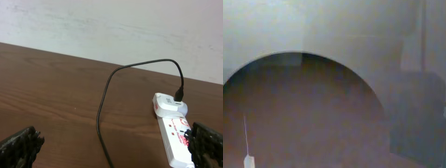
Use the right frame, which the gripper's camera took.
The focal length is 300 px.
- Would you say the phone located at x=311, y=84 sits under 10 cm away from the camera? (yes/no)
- yes
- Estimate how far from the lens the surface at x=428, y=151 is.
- 7.7 cm
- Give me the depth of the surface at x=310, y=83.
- 7.2 cm
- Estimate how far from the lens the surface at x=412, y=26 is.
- 6.9 cm
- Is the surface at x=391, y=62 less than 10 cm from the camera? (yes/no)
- yes
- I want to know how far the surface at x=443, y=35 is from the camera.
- 7.0 cm
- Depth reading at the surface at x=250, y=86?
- 7.3 cm
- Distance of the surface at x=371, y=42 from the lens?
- 6.9 cm
